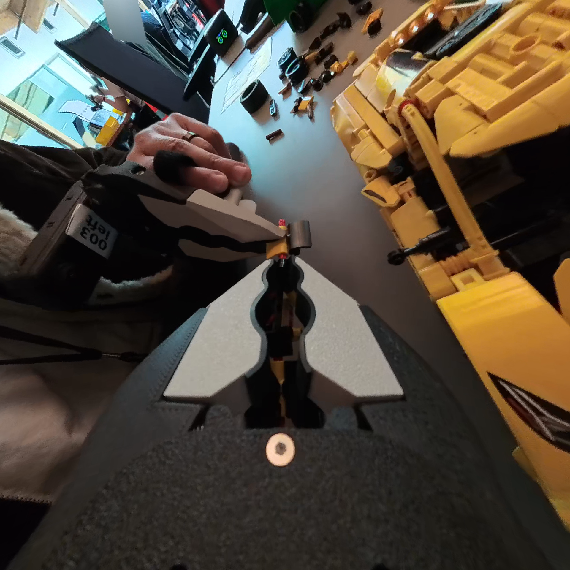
3D distance between point column 158, row 330 and point column 100, row 183 = 9.2 in
nearer item, point column 461, row 282 vs point column 158, row 330 = point column 461, row 282
point column 210, row 137 vs point column 100, row 183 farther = point column 210, row 137
point column 31, row 409 depth from viewpoint = 8.0 in
farther object (point column 232, row 212 | point column 247, row 206) = point column 247, row 206
